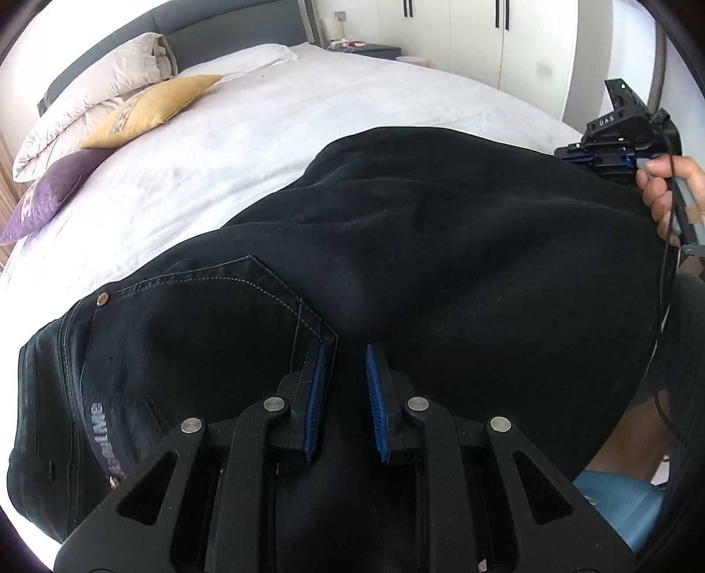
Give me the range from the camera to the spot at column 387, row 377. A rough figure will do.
95 mm.
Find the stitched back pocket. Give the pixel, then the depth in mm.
column 211, row 318, 151 mm
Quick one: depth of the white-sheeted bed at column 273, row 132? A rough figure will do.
418 mm.
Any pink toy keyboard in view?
No.
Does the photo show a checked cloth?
No.
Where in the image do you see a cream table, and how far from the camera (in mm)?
This photo doesn't show any cream table.
